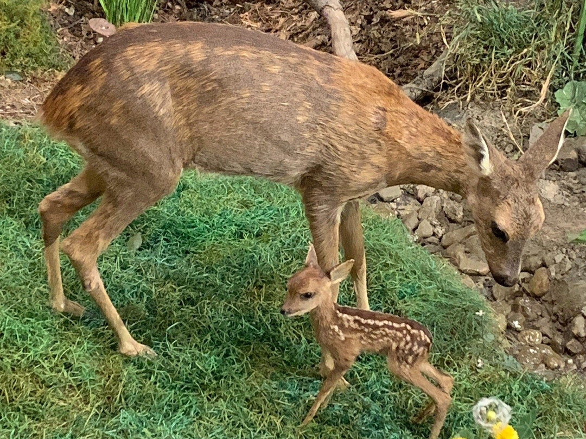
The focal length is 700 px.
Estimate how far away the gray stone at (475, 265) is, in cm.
449.2
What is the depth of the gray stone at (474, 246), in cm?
462.5
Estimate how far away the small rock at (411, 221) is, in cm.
483.6
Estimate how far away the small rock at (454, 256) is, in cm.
462.1
